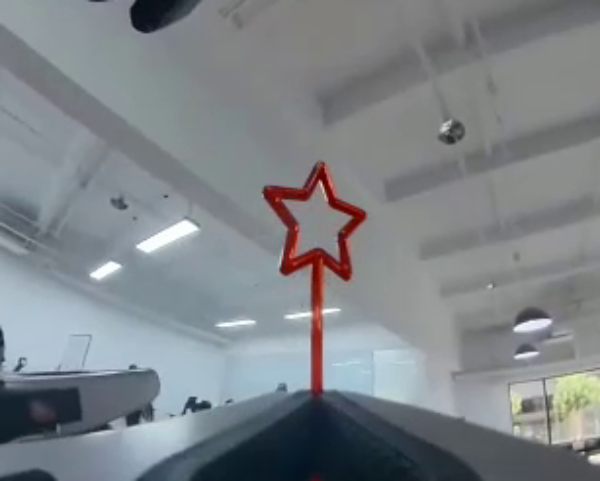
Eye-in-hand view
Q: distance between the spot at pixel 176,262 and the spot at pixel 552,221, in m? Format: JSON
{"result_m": 7.12}
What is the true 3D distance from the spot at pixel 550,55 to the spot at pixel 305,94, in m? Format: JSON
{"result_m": 2.33}
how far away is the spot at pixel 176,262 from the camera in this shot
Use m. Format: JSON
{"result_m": 6.31}
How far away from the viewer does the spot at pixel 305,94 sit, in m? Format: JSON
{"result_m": 2.68}
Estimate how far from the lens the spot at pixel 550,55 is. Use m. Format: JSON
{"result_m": 1.91}
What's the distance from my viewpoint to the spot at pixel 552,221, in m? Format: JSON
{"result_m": 3.63}
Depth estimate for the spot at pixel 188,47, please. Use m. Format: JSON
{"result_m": 1.59}
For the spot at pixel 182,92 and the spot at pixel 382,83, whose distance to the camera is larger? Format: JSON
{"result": "spot at pixel 382,83"}
